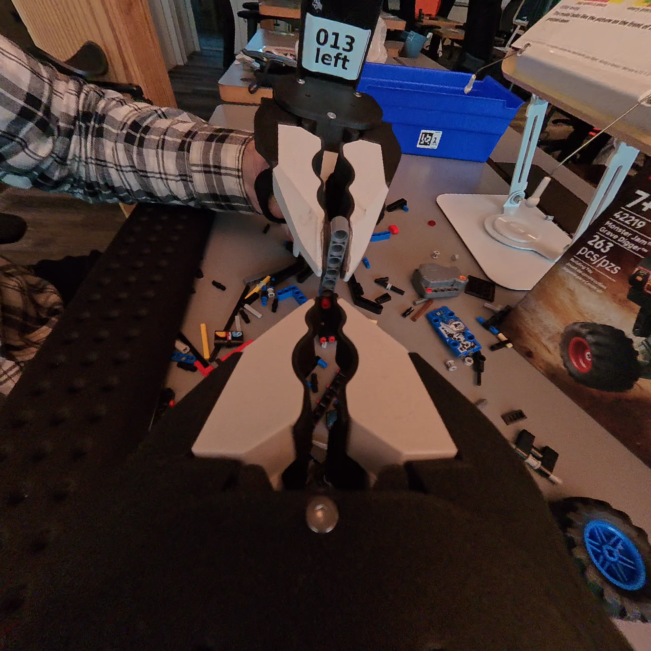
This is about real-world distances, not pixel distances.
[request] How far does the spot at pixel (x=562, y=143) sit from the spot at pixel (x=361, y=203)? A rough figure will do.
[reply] 10 ft.
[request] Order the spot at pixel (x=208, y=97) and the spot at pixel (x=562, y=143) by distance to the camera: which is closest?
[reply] The spot at pixel (x=562, y=143).
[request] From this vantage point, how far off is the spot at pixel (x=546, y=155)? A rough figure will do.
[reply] 2 ft.
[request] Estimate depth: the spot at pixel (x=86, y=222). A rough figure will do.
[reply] 5 ft.
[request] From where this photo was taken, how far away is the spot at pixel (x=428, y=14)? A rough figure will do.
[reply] 13 ft.
